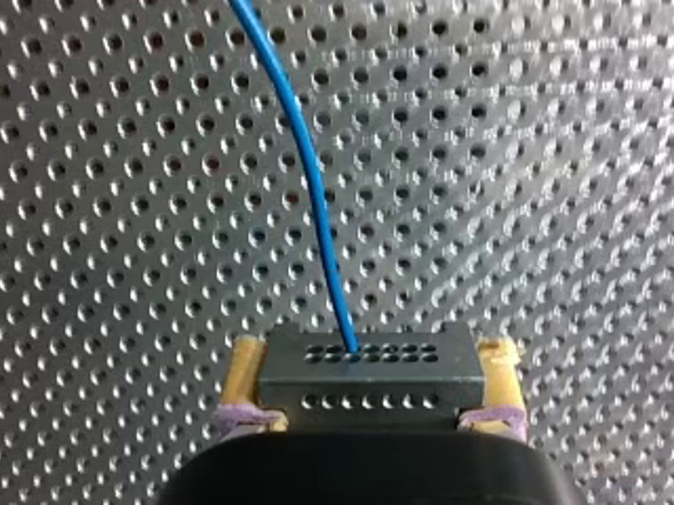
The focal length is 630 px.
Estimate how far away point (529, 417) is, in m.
0.39
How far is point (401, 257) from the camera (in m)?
0.34
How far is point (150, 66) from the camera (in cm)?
30.8
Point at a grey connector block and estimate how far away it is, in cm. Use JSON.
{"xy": [401, 386], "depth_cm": 9.6}
